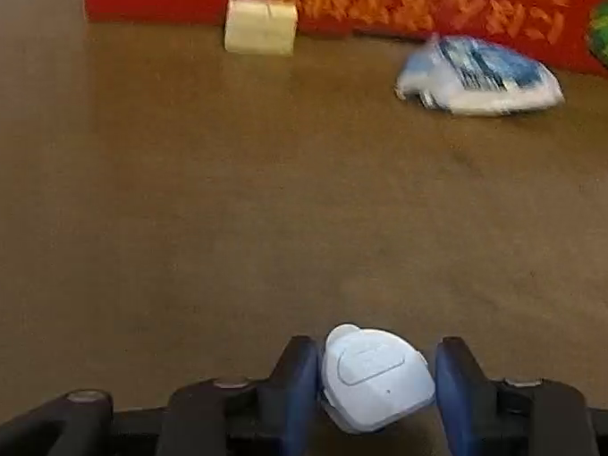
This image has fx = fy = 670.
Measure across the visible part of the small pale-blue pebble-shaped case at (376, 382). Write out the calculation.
Real span ~ 2.4 cm
Endpoints: (372, 328), (381, 429)
Span in the image = sqrt((381 - 372)**2 + (429 - 328)**2) = 101 px
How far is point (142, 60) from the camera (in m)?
0.276
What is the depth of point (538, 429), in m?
0.089
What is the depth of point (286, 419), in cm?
10.2
